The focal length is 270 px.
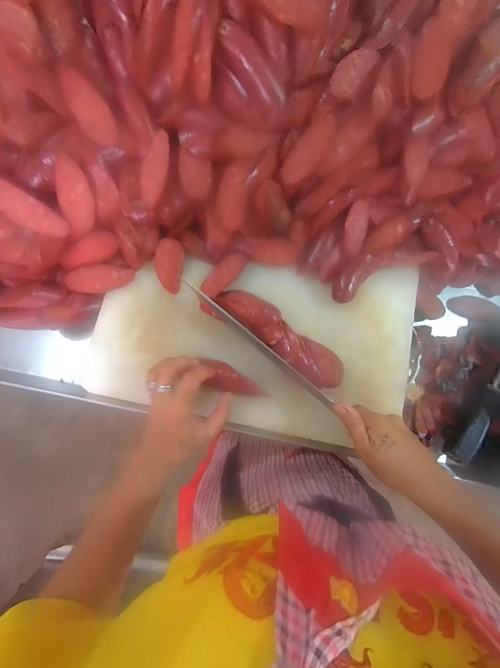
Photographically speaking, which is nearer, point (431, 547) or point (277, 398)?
point (431, 547)

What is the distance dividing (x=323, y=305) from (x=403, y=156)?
21.3 cm

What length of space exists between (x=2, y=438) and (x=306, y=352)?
1357mm

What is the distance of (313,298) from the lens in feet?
1.279

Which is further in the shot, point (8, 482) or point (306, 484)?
point (8, 482)

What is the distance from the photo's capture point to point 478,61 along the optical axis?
0.996 feet

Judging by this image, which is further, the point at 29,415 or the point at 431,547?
the point at 29,415

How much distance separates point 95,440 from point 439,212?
1.330 m

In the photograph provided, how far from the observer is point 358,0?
0.303m

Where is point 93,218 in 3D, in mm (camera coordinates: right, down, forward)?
(-190, -140, 332)

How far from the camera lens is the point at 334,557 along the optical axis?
217mm

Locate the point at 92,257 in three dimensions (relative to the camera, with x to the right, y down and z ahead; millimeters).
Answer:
(-207, -100, 357)

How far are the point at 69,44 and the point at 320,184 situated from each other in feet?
0.976

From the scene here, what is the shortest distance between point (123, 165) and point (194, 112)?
0.335 ft

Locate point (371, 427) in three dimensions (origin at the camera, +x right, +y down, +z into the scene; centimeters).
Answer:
(13.8, 10.6, 31.0)

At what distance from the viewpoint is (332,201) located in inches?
14.72

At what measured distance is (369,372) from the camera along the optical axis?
390 millimetres

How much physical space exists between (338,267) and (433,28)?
0.870 feet

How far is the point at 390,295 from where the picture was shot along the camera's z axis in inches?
15.70

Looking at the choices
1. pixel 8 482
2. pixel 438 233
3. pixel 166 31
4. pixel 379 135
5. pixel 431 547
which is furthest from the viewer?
pixel 8 482

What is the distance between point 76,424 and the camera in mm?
1120

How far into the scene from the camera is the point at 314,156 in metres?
0.325

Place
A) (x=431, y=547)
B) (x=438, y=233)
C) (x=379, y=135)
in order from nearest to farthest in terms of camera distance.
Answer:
(x=431, y=547)
(x=379, y=135)
(x=438, y=233)
